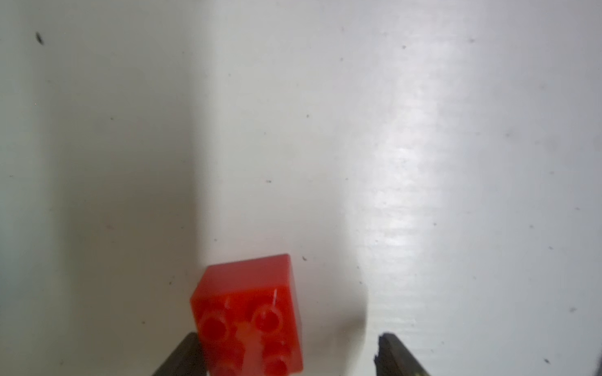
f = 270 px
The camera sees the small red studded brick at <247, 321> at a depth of 83 millimetres.
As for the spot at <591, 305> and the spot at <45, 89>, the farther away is the spot at <591, 305>.
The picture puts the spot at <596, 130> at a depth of 93 millimetres.
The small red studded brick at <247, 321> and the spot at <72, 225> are 70 millimetres apart.
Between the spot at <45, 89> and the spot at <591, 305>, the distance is 207 millimetres.
